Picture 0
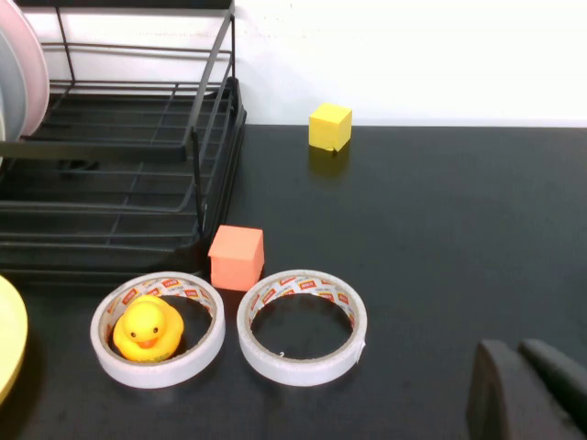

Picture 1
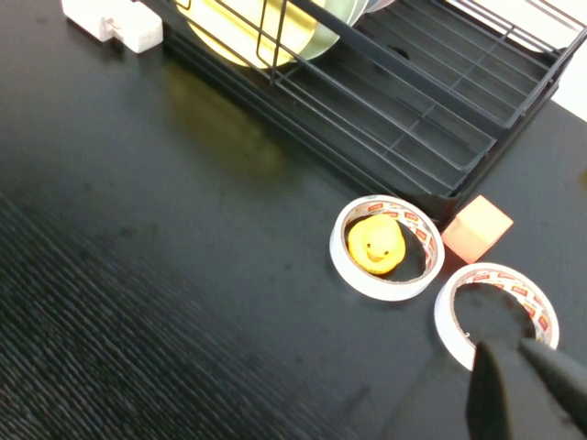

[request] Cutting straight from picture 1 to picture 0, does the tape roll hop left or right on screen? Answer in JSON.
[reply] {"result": "left"}
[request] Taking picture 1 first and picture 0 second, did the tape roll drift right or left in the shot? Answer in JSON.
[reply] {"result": "left"}
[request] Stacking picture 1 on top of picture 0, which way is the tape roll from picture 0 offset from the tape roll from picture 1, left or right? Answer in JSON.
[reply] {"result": "left"}
